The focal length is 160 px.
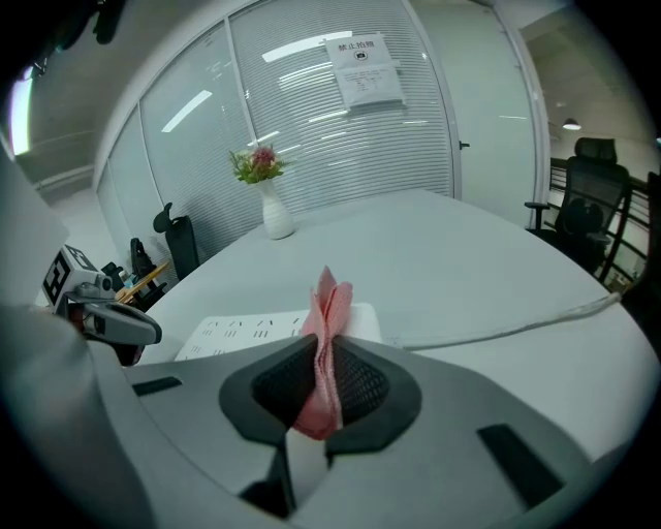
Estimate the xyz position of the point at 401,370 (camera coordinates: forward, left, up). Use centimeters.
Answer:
(5.8, -3.3, -5.0)

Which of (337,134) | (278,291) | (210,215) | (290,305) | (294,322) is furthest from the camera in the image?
(210,215)

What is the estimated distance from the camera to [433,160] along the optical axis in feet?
2.347

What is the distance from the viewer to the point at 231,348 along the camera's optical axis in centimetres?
13.4

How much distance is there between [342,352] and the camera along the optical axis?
88 millimetres

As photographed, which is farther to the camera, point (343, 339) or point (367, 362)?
point (343, 339)

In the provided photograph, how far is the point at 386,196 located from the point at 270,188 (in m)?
0.554

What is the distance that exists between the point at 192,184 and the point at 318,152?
0.997m

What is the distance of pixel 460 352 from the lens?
9.9 centimetres

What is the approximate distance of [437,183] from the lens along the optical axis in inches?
30.28

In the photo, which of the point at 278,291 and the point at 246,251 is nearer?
the point at 278,291

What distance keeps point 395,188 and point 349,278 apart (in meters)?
0.811

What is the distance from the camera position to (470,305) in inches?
5.24

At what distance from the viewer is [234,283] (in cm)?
33.0

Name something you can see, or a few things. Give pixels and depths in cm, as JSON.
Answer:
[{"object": "pink cloth", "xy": [324, 346], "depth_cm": 9.6}, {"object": "power strip", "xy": [262, 330], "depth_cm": 14.8}]

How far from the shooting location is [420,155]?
2.338 ft

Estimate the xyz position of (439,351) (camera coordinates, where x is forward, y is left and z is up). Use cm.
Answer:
(10.8, -9.8, -7.9)

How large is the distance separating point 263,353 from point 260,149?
0.536 metres
